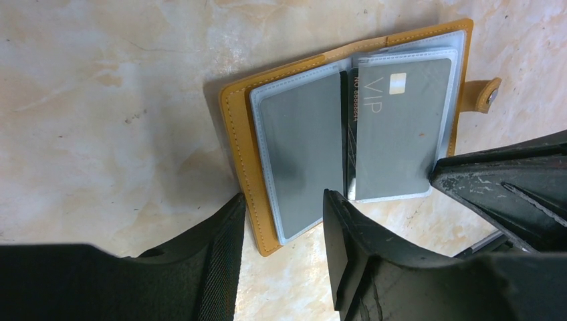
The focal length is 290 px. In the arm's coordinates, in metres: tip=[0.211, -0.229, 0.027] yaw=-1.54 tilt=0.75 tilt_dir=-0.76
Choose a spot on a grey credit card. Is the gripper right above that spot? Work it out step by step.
Grey credit card: pixel (402, 87)
Where the gripper would land: (282, 193)
Offset right in the picture: about 0.064 m
Offset up in the picture: about 0.053 m
Picture right, in the arm's axes = (cos(yaw), sin(yaw)) = (cos(-1.54), sin(-1.54)) = (0.031, -1.000)
Picture up, in the arm's axes = (-sin(yaw), cos(yaw)) = (1.000, 0.031)
Move = offset right * picture right + offset up * picture up = 0.064 * (0.031, -1.000) + 0.053 * (1.000, 0.031) = (0.055, -0.062) m
Goal = tip + move = (0.211, -0.229) + (0.055, -0.062) = (0.266, -0.291) m
Distance to move = sqrt(0.055^2 + (-0.062)^2) = 0.083 m
Lined up (within 0.02 m)? 0.083 >= 0.02, so no
